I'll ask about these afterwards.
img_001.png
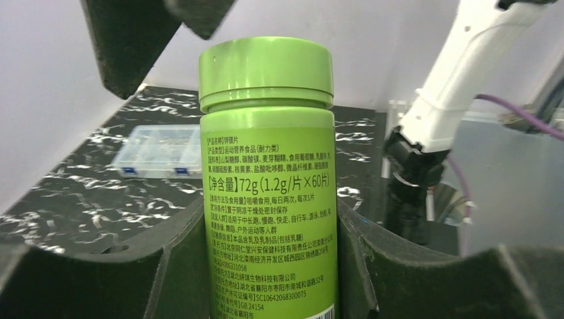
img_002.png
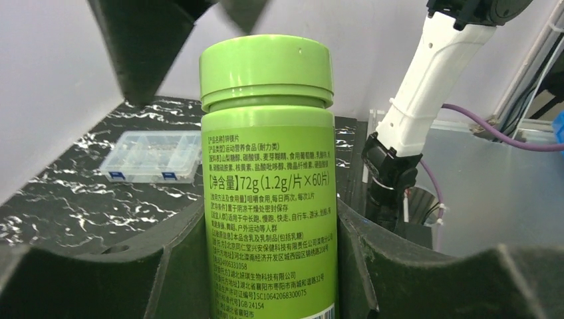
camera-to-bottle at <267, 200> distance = 86 mm
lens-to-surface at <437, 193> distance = 561 mm
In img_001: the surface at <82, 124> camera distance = 745 mm
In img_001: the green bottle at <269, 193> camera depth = 87 mm
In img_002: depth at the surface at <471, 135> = 684 mm
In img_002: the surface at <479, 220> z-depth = 517 mm
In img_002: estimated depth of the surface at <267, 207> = 86 mm
